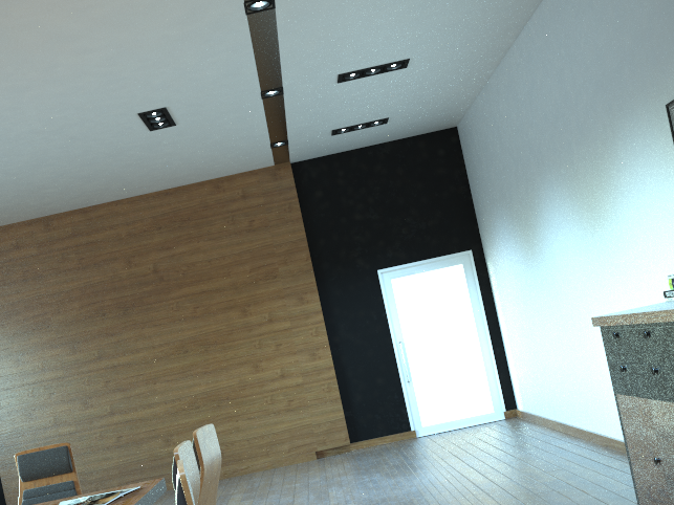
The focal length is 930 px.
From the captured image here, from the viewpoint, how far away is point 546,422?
10161 mm

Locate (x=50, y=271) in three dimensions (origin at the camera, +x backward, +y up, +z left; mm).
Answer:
(-11555, -234, 3612)

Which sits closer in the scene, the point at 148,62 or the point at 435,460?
the point at 148,62

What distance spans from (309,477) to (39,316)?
13.5 feet

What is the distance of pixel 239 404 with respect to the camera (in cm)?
1146

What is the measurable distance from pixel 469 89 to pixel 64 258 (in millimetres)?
5317

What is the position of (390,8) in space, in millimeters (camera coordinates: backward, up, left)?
(-7115, 1777, -383)

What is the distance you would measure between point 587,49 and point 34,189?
5981 millimetres

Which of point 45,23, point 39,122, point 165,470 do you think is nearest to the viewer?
point 45,23

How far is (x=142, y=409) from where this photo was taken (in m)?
11.4

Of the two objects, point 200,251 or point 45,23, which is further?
point 200,251

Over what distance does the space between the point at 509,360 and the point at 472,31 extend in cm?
475

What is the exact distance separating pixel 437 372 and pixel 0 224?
5.80 meters

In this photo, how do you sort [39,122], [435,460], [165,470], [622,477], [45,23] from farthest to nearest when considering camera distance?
[165,470], [435,460], [39,122], [622,477], [45,23]

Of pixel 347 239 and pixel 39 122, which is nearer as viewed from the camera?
pixel 39 122

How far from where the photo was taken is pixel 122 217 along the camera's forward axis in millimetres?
11651

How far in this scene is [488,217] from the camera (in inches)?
441

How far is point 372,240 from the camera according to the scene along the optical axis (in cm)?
1182

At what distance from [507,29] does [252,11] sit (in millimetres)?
2784

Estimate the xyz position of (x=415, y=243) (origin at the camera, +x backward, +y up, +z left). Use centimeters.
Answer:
(-1183, 10, -98)

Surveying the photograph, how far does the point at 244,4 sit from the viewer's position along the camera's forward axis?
6338mm

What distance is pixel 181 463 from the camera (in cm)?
295

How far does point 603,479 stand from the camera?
270 inches
